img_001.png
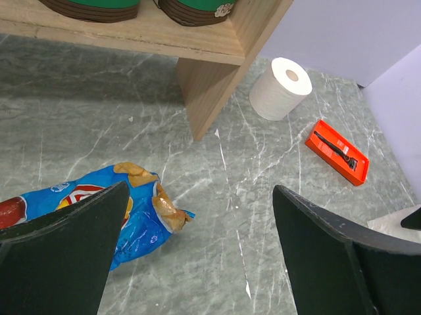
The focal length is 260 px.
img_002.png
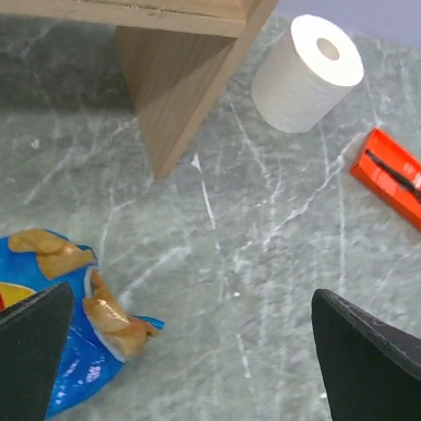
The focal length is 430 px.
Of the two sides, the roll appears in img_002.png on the right.
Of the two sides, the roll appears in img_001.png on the right.
